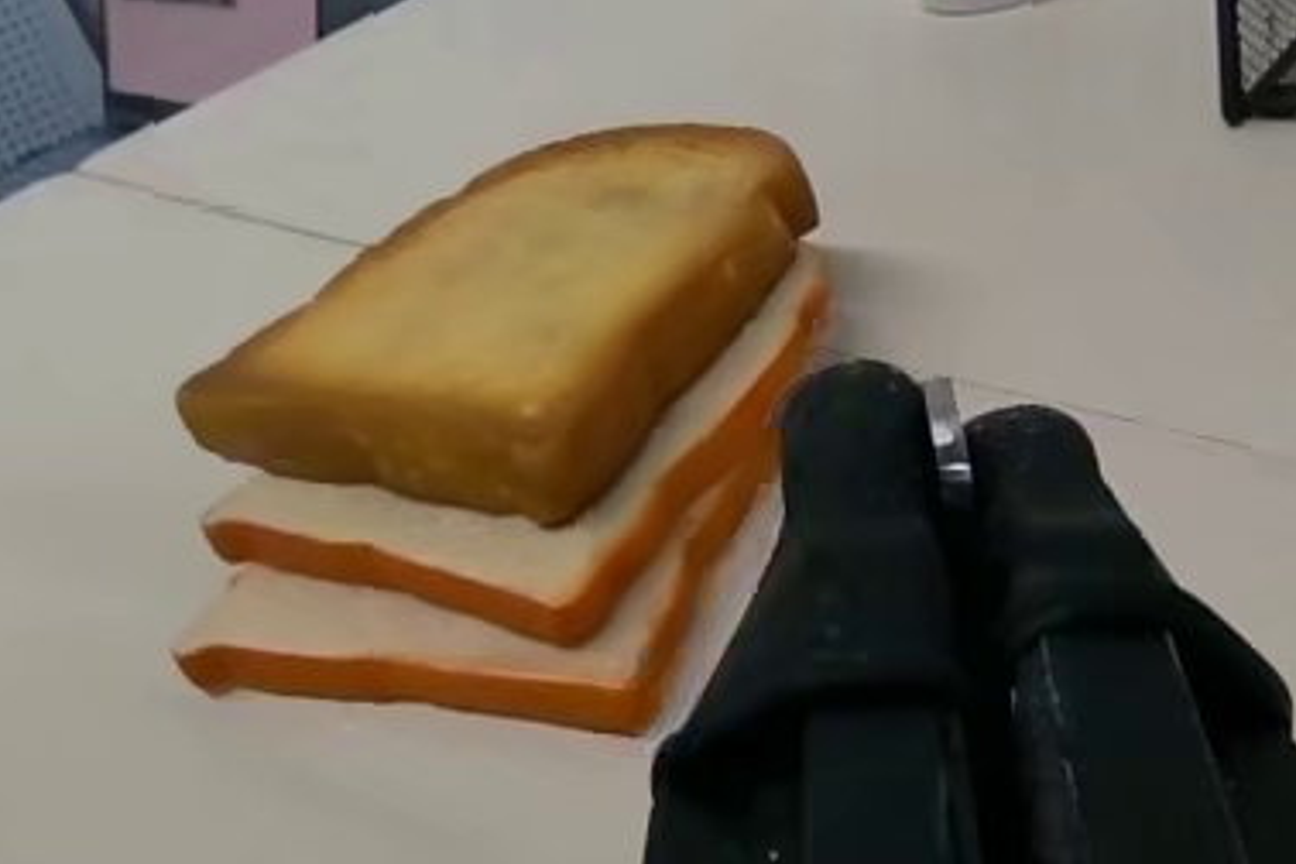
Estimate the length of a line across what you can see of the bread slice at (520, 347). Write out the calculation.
True size ≈ 13.6 cm
Edges: (336, 481), (789, 153)
Size in pixels = √((789 - 336)² + (481 - 153)²) = 559 px
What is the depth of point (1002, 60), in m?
0.48
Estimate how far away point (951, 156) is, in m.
0.43
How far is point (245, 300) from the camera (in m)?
0.45
